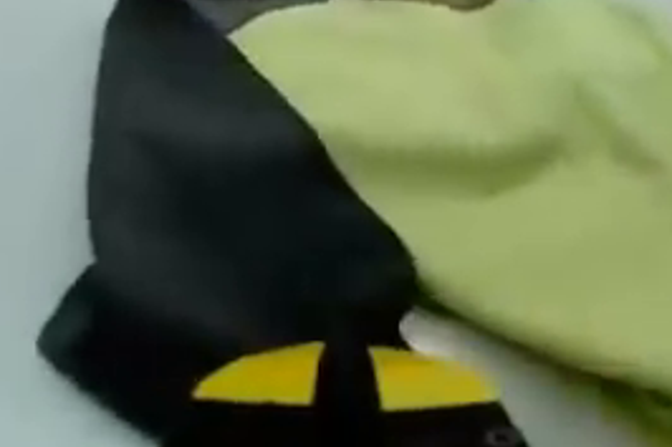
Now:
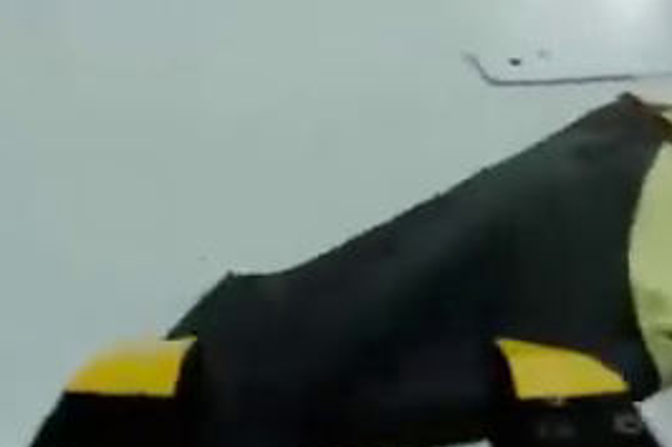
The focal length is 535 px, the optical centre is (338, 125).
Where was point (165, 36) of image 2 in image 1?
out of view
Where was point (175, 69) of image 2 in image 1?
out of view
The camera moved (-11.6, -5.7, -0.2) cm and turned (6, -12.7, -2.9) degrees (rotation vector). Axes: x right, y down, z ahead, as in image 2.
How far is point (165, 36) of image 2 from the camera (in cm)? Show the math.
Match in image 1: out of view, so can't triangulate
Depth by eye ≈ 41.6 cm
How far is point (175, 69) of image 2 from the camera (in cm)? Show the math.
Match in image 1: out of view, so can't triangulate
Depth by eye ≈ 36.6 cm
